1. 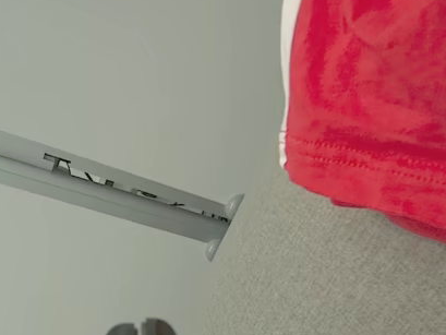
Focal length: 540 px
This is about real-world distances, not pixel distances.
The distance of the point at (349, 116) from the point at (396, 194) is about 3.4 centimetres.
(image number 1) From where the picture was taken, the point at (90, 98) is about 67.9 centimetres away.
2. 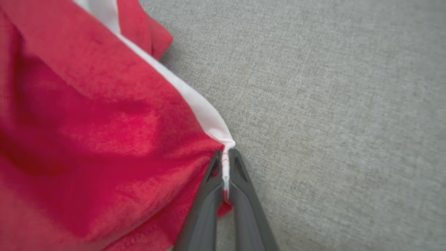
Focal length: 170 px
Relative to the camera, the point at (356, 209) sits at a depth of 8.2 centimetres.
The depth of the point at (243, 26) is 12.8 centimetres.
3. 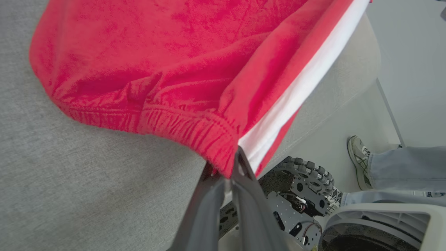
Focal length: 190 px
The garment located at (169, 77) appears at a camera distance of 18.3 centimetres.
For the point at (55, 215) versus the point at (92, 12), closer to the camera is the point at (55, 215).
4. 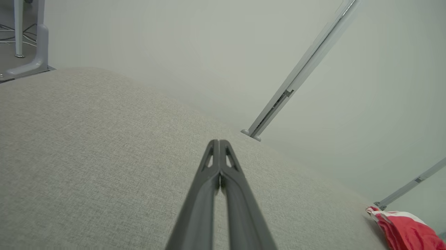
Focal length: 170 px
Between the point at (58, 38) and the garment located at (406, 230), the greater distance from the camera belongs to the point at (58, 38).
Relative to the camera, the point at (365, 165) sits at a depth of 90.6 centimetres.
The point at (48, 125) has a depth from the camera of 20.3 centimetres.
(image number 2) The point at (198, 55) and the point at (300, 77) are 7.5 centimetres apart.
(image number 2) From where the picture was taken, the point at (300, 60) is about 11.2 centimetres away.
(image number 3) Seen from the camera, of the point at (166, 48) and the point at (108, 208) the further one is the point at (166, 48).
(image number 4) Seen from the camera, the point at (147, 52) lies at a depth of 66.1 centimetres.
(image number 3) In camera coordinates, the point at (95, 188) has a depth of 15.2 centimetres.
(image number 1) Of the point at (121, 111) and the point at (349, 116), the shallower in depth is the point at (349, 116).
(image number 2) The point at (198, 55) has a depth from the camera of 13.0 centimetres.
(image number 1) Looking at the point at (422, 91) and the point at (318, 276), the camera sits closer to the point at (422, 91).
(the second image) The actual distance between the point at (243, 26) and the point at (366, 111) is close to 10.1 centimetres.
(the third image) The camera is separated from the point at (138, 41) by 19.4 centimetres.
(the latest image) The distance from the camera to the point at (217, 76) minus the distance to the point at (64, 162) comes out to 51.8 centimetres.
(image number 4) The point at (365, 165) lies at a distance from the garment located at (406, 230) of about 63.2 centimetres.
